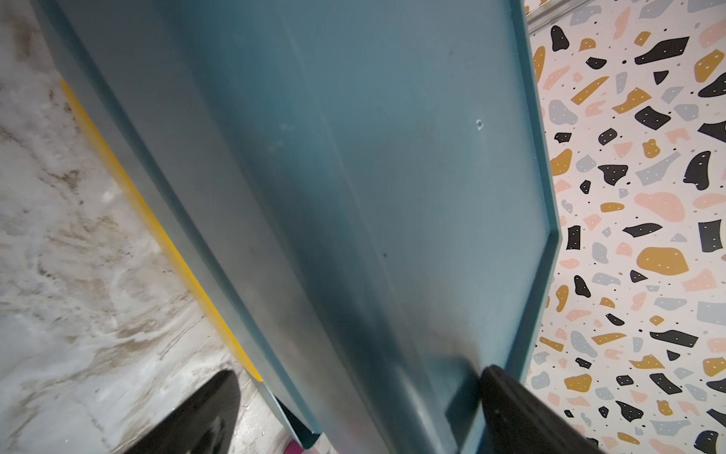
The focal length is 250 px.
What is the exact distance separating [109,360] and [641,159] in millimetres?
800

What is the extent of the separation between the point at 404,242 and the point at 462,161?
0.154 ft

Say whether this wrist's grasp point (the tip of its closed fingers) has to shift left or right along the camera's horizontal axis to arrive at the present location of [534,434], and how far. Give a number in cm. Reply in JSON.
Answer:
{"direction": "right", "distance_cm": 4.5}

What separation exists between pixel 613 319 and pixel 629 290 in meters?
0.067

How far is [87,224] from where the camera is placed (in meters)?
0.178

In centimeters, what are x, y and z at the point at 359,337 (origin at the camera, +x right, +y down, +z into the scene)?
(0.0, 2.2, 5.8)

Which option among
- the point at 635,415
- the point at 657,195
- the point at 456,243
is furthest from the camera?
the point at 635,415

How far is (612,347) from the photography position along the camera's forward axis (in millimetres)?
554

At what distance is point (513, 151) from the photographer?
0.139 m

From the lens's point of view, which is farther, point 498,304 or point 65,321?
point 65,321

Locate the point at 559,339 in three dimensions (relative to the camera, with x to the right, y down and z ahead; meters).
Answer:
(0.491, 0.237, 0.618)

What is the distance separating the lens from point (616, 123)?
487 millimetres

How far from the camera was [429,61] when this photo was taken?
82 mm

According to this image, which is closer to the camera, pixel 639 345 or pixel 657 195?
pixel 657 195

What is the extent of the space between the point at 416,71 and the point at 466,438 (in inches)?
4.58

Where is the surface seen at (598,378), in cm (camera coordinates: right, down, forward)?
(55.1, 30.5, 58.0)

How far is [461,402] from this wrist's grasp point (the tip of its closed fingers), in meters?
0.037

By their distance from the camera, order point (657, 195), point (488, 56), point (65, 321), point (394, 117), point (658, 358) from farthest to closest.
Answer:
1. point (658, 358)
2. point (657, 195)
3. point (65, 321)
4. point (488, 56)
5. point (394, 117)

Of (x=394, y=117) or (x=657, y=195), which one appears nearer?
(x=394, y=117)

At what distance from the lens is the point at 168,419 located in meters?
0.069

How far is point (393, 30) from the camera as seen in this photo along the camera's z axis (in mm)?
70

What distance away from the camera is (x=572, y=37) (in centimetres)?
50.0

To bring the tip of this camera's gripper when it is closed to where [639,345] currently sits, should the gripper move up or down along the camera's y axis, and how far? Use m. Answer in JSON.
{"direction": "down", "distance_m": 0.162}

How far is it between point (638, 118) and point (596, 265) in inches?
10.80

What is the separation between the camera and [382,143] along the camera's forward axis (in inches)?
2.59

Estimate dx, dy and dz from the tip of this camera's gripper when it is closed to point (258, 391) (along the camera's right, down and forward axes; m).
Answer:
(-0.099, 0.093, 0.154)

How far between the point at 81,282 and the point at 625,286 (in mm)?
825
